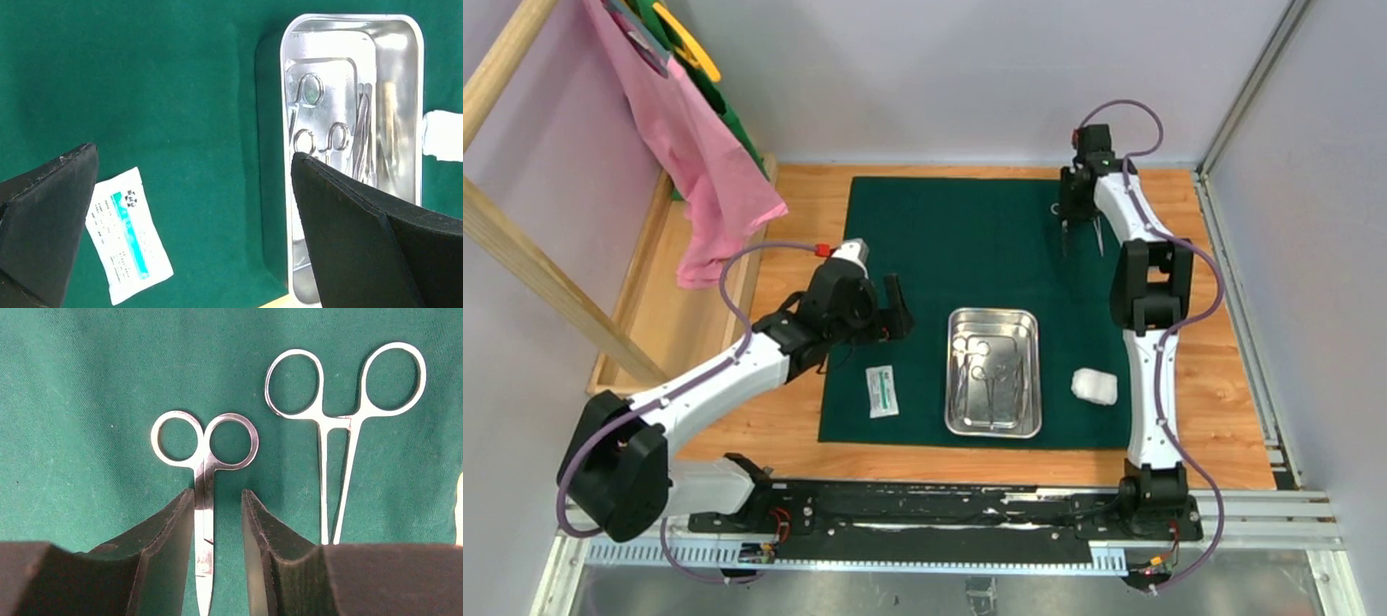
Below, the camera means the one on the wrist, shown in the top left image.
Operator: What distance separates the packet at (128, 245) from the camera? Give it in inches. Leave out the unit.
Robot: 9.7
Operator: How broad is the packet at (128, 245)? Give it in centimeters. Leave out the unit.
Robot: 4.4
